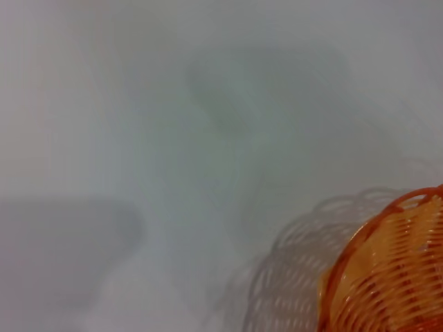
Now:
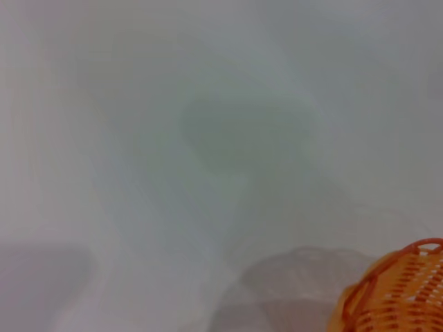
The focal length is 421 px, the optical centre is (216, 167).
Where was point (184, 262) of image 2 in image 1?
[211, 155]
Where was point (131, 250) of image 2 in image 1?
[153, 142]
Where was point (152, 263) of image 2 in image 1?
[176, 155]
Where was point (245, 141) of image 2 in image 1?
[273, 25]
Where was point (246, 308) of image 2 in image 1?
[281, 202]
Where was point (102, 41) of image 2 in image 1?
out of view
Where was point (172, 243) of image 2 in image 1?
[196, 135]
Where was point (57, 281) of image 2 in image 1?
[73, 171]
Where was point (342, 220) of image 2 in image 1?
[384, 113]
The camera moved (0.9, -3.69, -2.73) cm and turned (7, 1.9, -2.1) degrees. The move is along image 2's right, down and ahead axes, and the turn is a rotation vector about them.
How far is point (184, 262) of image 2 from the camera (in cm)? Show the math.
In image 1: (211, 155)
Lens distortion: small
Without the rotation = (211, 155) rotated by (-7, -1.9, 2.1) degrees = (196, 206)
Shift in y = 206 − 262 = -56 px
Pixels from centre = 206 − 167 = 39 px
Depth = (focal length × move down − pixels from centre × move ahead) ÷ shift = (421 × (-3.69) − 39 × (-2.73)) ÷ (-56) = (-1553.49 − (-106.47)) ÷ (-56) = -1447.02 ÷ (-56) = 25.8 cm
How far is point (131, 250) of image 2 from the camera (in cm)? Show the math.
In image 1: (153, 142)
Lens distortion: small
Without the rotation = (153, 142) rotated by (-7, -1.9, 2.1) degrees = (139, 191)
Shift in y = 191 − 250 = -59 px
Pixels from centre = 191 − 167 = 24 px
Depth = (focal length × move down − pixels from centre × move ahead) ÷ shift = (421 × (-3.69) − 24 × (-2.73)) ÷ (-59) = (-1553.49 − (-65.52)) ÷ (-59) = -1487.97 ÷ (-59) = 25.2 cm
